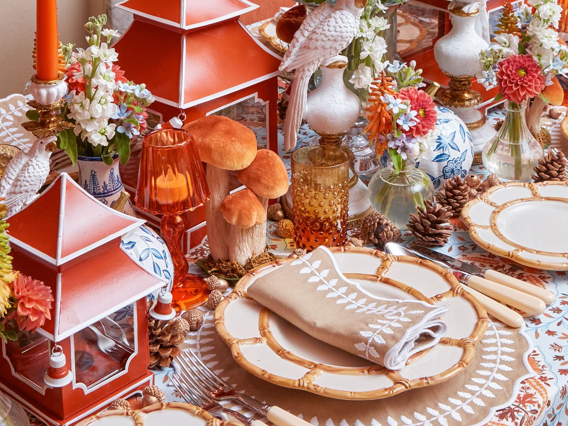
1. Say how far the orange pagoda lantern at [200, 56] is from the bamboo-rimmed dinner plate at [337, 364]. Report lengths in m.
Around 0.505 m, point to point.
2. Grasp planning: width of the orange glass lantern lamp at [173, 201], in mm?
82 mm
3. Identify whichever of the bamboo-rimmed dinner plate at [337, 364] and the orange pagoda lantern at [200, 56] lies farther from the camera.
The orange pagoda lantern, I'd say.
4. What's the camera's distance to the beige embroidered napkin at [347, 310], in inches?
Roughly 72.0 in.
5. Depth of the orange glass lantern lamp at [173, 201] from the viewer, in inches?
Maybe 74.9 in.
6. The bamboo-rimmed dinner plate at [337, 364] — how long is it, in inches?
Somewhere around 11.5 in.
